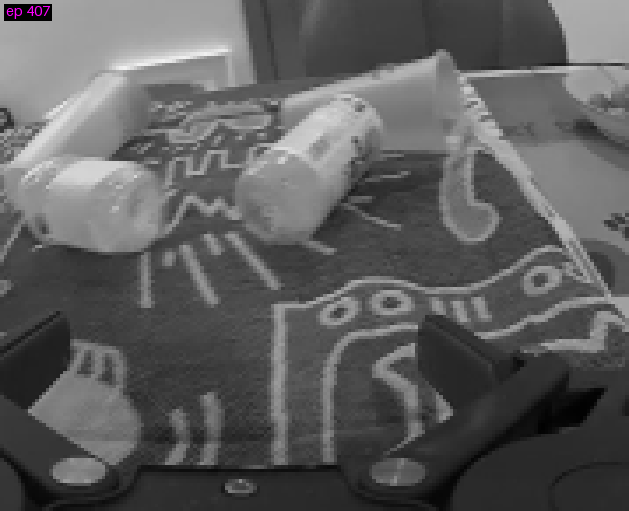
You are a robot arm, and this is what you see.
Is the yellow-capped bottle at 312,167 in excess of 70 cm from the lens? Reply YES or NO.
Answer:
NO
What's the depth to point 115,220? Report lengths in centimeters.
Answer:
35.1 cm or so.
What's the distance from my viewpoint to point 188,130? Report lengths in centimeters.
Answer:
56.9 cm.
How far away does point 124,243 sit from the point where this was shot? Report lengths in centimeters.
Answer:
Maybe 36.6 cm.
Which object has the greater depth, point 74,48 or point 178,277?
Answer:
Probably point 74,48.
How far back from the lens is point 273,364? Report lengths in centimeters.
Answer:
Maybe 27.0 cm.
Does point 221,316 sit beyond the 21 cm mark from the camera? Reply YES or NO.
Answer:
YES
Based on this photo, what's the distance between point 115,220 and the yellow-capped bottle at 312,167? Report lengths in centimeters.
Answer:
It's about 13.8 cm.
